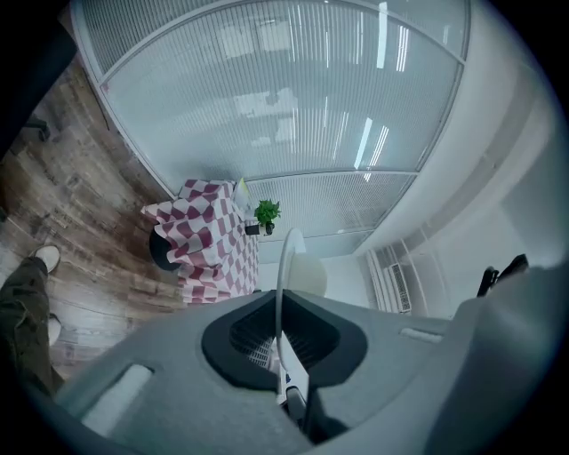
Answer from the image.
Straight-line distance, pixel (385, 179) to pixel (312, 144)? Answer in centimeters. 83.8 centimeters
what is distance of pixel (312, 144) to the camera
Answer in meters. 0.812 meters
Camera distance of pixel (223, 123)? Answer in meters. 0.647 meters
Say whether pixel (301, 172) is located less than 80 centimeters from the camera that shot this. no
